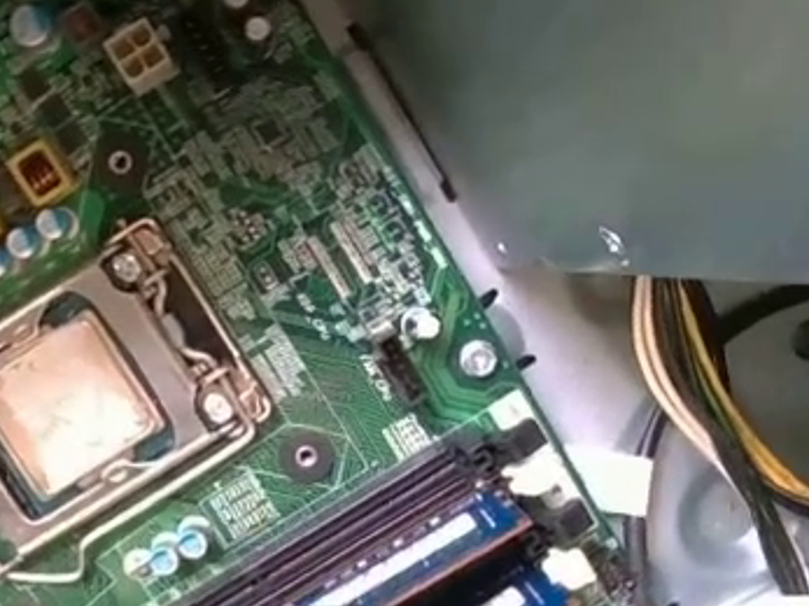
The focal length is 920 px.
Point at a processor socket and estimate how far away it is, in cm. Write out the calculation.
Pixel: (108, 392)
Opposite edges: (16, 310), (146, 506)
Span in pixels = √((146 - 16)² + (506 - 310)²) = 235 px
True span ≈ 5.1 cm
Distance from the camera = focal length · true span / span in pixels = 920 · 5.1 / 235 = 20.0 cm
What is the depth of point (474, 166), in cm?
18.1
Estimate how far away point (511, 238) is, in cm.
18.3
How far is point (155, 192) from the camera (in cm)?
19.6
